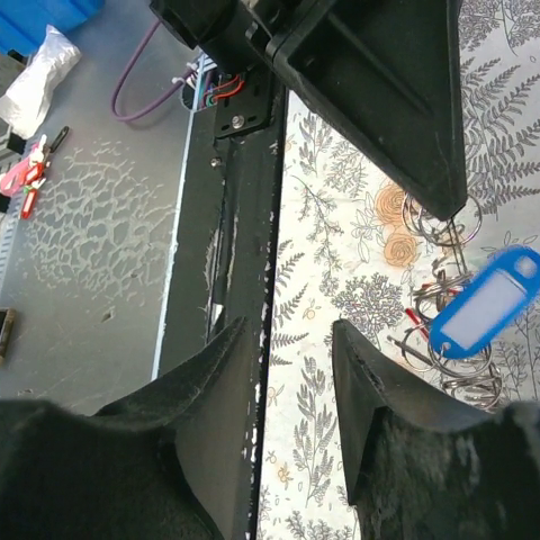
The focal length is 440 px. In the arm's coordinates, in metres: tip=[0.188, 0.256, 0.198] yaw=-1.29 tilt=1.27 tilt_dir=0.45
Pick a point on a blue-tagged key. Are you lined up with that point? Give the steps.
Blue-tagged key: pixel (507, 286)
Going straight down, the gripper lands at: (428, 383)
Error right in the image ≈ 0.067 m
Error up in the image ≈ 0.013 m
Image right, in the arm's axes = (cos(yaw), sin(yaw)) = (cos(-1.29), sin(-1.29)) = (0.277, -0.961)
Image up, in the arm's axes = (-sin(yaw), cos(yaw)) = (0.961, 0.277)
Move = error right * image right + error up * image up = 0.067 * (0.277, -0.961) + 0.013 * (0.961, 0.277) = (0.031, -0.061) m
Goal = tip + move = (0.188, 0.256) + (0.031, -0.061) = (0.219, 0.195) m
Length of the move = sqrt(0.031^2 + (-0.061)^2) = 0.068 m
Lined up (within 0.02 m)? 0.068 >= 0.02, so no
